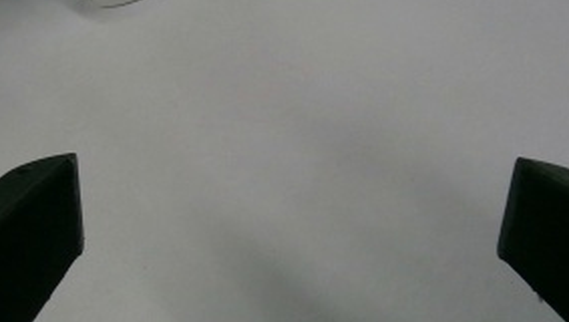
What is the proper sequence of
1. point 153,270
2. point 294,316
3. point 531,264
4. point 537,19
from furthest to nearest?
point 537,19 → point 153,270 → point 294,316 → point 531,264

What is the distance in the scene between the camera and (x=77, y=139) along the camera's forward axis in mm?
230

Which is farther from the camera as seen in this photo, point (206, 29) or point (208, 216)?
point (206, 29)

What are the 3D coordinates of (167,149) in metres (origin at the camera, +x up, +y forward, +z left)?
(0.005, 0.209, 0.057)

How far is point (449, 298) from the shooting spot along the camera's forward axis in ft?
0.475

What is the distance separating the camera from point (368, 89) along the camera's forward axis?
20.0cm

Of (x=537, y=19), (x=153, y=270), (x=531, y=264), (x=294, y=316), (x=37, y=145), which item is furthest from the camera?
(x=37, y=145)

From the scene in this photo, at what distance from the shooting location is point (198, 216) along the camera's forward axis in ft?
0.603

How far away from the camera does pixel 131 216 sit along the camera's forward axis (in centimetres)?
19.2

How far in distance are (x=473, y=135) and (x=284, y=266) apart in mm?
88

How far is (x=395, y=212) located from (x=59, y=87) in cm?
21.6

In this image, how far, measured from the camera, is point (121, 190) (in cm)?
20.2

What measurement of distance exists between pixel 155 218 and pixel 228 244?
38mm

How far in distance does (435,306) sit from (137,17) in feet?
0.815

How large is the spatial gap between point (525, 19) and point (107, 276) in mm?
213

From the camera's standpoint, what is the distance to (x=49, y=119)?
0.245 meters

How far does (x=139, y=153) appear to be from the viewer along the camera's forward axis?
0.212 m

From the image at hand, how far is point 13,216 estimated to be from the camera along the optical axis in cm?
6.8

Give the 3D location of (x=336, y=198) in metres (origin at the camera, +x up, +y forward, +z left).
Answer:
(-0.014, 0.174, -0.020)

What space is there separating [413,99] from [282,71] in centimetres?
6.6

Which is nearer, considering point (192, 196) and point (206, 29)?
point (192, 196)

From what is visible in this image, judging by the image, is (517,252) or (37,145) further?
(37,145)

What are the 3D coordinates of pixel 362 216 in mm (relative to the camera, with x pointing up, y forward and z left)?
(-20, 167, -29)
